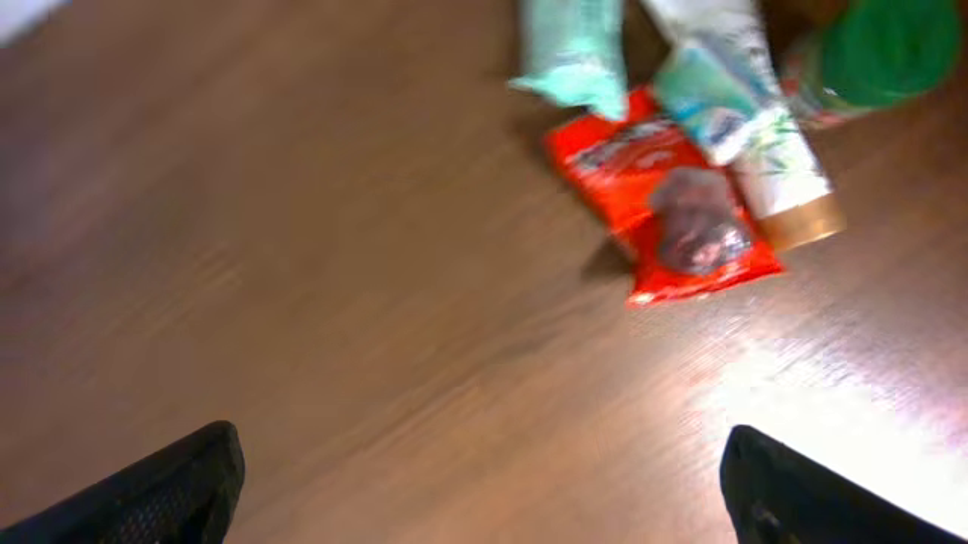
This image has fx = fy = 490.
Looking down the gripper's axis, how far ahead of the tips is the green-lidded container at (894, 44) in meters? Answer: 0.243
How far ahead of your fingertips is the pale green packet at (575, 44), counting only the way the gripper faces in meters? Answer: 0.286
So is the pale green packet at (575, 44) left of the fingers, or right of them? Answer: right
What about the red snack pouch at (664, 197), within 0.2 meters of the jaw tips? Answer: No
Tell the distance of the fingers tips to the tan cap at (758, 129). In meters, please. Answer: 0.308
Is the target, the green-lidded container at (894, 44), left or right of where the fingers are? Answer: right
